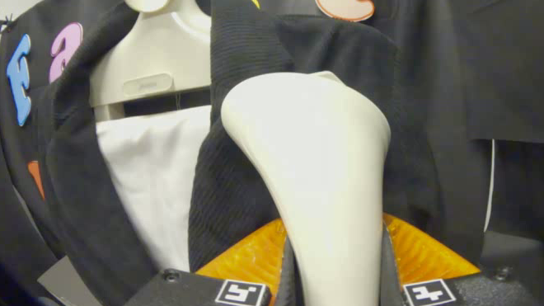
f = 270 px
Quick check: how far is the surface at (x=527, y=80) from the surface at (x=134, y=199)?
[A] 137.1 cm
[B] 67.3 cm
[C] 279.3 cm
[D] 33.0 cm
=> B
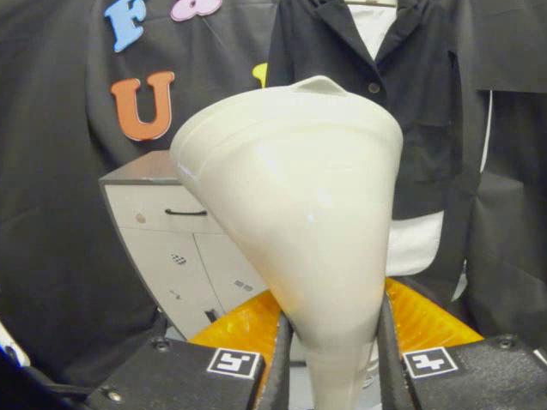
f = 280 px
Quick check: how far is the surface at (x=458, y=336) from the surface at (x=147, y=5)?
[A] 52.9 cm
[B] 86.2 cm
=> B
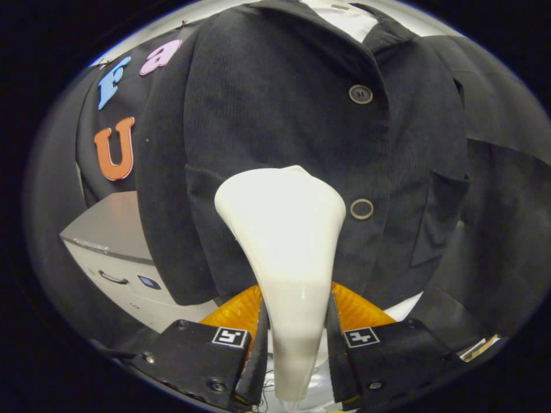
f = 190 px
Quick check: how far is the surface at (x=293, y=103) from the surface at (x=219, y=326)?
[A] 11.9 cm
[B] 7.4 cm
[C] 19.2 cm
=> C
